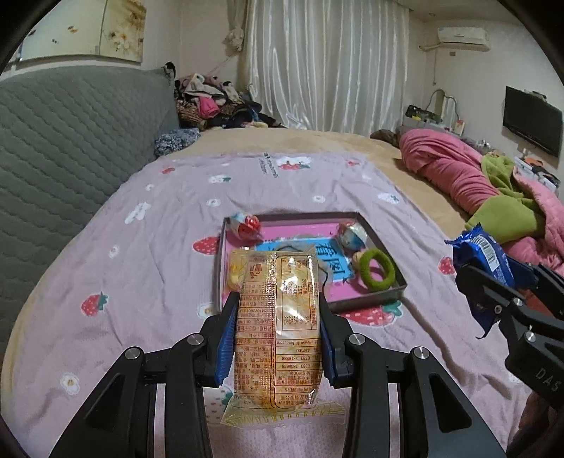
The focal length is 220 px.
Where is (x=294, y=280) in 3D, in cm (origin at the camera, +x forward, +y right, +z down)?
(10.5, 0.8, 1.9)

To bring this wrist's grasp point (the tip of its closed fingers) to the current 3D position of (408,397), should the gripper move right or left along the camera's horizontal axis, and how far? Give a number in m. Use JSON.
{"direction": "right", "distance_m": 0.046}

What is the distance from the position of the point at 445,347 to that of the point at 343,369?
0.996ft

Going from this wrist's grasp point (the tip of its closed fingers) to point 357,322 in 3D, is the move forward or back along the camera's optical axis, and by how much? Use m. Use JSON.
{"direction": "forward", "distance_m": 0.164}

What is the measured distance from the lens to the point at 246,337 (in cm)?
8.9

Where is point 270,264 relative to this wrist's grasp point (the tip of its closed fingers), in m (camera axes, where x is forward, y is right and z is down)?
(-0.021, -0.004, -0.023)

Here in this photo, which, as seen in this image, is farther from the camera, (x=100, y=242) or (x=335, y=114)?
(x=335, y=114)

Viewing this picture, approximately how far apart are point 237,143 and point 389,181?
2.567ft

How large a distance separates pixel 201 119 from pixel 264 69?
1152 mm

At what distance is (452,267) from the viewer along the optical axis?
1.201ft

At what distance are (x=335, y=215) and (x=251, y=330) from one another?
42.5cm

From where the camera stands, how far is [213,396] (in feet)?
0.651

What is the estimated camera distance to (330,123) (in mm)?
2369

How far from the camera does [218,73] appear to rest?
1.888 meters

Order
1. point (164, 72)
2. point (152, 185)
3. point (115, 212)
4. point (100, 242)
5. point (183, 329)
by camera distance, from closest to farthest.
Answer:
point (183, 329) < point (100, 242) < point (115, 212) < point (152, 185) < point (164, 72)

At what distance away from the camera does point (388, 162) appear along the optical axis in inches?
37.65

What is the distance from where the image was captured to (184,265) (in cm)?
37.1

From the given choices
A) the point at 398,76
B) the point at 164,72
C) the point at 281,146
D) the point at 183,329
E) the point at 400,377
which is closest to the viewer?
the point at 400,377

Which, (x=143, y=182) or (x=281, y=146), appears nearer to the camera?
(x=143, y=182)

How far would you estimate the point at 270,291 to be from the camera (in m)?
0.102

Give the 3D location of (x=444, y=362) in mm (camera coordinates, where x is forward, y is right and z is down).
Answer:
(214, 247, 180)

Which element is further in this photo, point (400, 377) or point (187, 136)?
point (187, 136)

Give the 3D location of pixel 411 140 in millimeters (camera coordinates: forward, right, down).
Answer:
(792, 618, -470)

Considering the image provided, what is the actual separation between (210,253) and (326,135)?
4.267ft

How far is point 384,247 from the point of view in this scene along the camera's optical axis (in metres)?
0.389

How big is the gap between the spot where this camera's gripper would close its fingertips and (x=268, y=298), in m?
0.032

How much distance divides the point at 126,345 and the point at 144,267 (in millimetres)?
164
